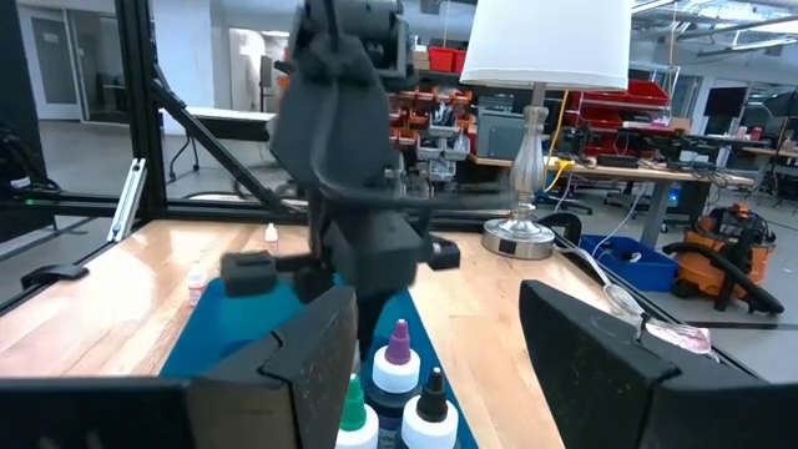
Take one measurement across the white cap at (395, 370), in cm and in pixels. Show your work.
True size: about 2.7 cm
Opposite edges: (374, 368), (419, 374)
Size in the image = sqrt((419 - 374)^2 + (374 - 368)^2) = 45 px
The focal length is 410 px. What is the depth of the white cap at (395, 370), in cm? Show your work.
Depth = focal length * true size / size in the image = 410 * 2.7 / 45 = 24.6 cm
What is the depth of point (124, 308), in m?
0.443
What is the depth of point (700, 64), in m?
4.390
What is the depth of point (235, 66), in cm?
445.7
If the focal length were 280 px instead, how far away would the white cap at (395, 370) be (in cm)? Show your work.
Depth = focal length * true size / size in the image = 280 * 2.7 / 45 = 16.8 cm
